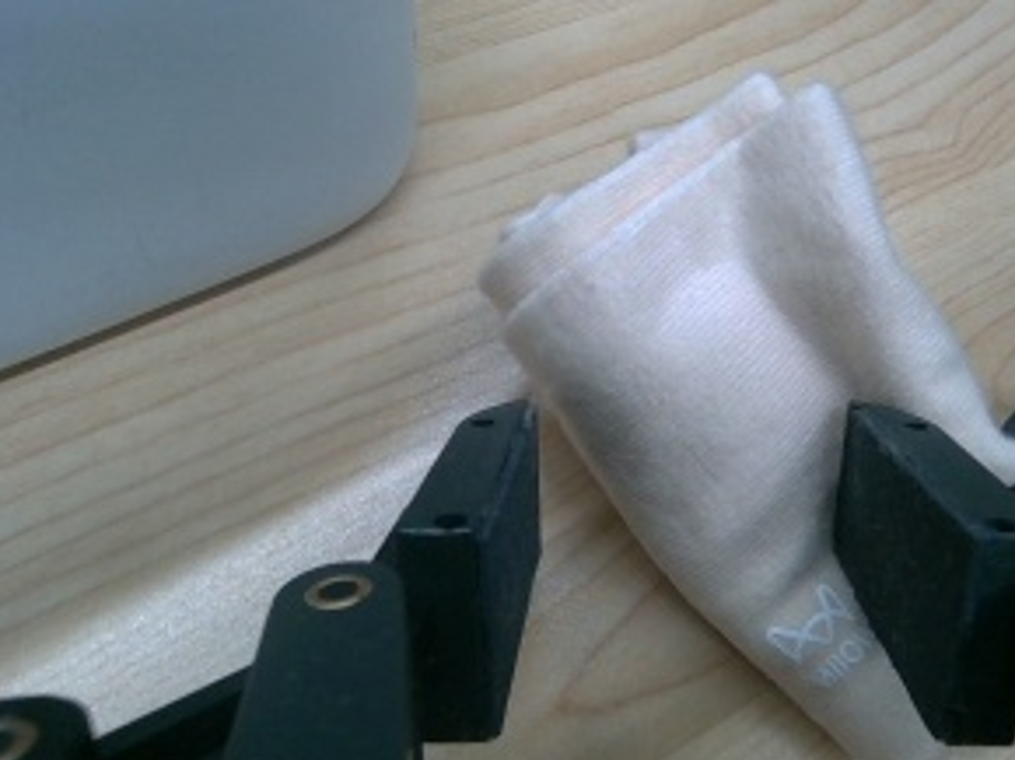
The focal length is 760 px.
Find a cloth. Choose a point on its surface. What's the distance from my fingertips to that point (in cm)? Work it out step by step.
Where the fingertips would meet: pixel (684, 471), depth ≈ 11.4 cm
Cloth: pixel (708, 299), depth ≈ 9.1 cm
Forward = object depth − fingertip depth = 9.1 − 11.4 = -2.3 cm
Right of the fingertips ≈ 0.1 cm
Down from the fingertips ≈ -2.2 cm
Straight-line distance = √(forward² + right² + down²) = √((-2.3)² + 0.1² + (-2.2)²) = 3.2 cm
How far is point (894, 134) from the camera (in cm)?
17.7
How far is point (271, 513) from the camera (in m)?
0.114
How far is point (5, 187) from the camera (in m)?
0.093
